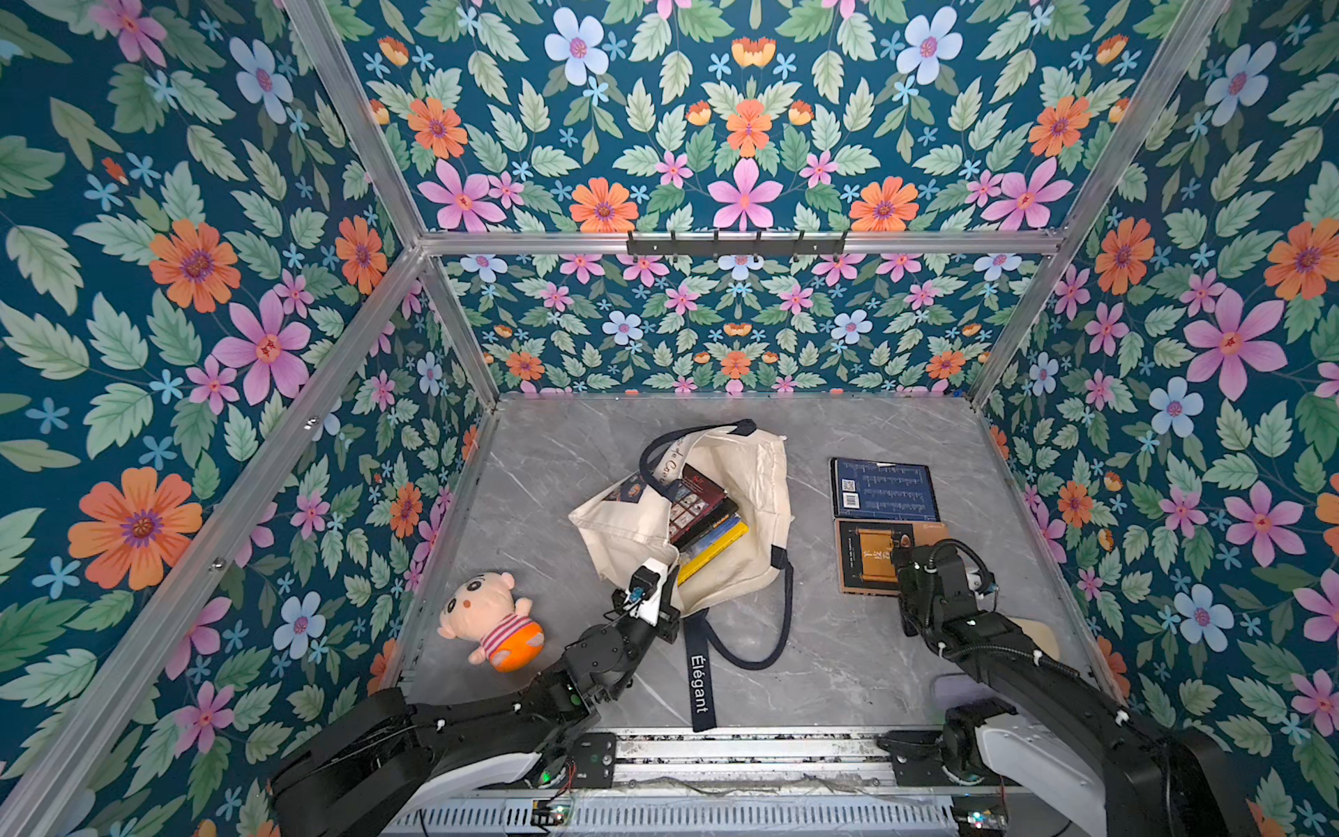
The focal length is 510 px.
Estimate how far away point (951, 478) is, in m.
1.08
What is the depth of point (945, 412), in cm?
120.7
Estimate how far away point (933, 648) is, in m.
0.66
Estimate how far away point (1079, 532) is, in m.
0.95
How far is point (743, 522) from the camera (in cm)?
96.2
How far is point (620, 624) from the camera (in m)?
0.70
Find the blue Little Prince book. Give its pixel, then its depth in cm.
(863, 489), 102.6 cm
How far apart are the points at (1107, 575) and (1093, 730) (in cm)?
54.0
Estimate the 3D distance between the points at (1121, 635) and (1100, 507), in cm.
21.4
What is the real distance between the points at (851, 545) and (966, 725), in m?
0.35
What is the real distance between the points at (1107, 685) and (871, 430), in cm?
61.5
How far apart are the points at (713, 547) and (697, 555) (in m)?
0.04
